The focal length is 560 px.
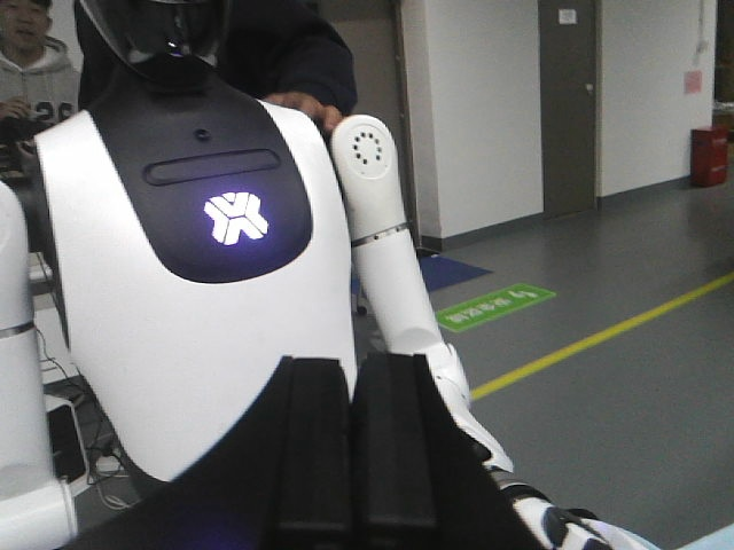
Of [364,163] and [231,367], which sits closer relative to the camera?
[231,367]

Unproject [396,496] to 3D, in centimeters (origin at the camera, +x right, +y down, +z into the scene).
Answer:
(0.6, 3.5, 8.0)

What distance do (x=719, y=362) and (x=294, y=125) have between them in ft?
8.152

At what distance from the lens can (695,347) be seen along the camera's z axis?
256.1 centimetres

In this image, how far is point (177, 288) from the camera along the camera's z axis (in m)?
0.509

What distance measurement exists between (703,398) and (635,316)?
0.821m

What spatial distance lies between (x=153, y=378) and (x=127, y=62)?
0.303m

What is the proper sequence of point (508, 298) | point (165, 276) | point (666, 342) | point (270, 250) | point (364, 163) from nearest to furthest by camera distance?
point (165, 276), point (270, 250), point (364, 163), point (666, 342), point (508, 298)

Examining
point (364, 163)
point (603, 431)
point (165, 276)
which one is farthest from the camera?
point (603, 431)

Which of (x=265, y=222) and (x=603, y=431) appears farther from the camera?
(x=603, y=431)

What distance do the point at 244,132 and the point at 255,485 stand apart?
54.0 centimetres

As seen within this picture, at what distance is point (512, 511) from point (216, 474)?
42 mm

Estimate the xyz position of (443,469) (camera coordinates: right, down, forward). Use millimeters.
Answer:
(14, 33, 86)

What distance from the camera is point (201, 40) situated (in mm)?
577

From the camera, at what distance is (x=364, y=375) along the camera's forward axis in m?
0.108

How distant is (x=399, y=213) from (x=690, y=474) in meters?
1.615

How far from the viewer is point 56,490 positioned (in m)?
0.569

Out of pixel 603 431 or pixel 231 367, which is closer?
pixel 231 367

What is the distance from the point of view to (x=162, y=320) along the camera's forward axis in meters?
0.512

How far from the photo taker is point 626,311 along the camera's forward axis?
120.06 inches

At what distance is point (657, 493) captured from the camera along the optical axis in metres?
1.693

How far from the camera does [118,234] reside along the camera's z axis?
50.2 cm

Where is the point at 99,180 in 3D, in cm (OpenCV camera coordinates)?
(-23.0, -6.4, 51.4)
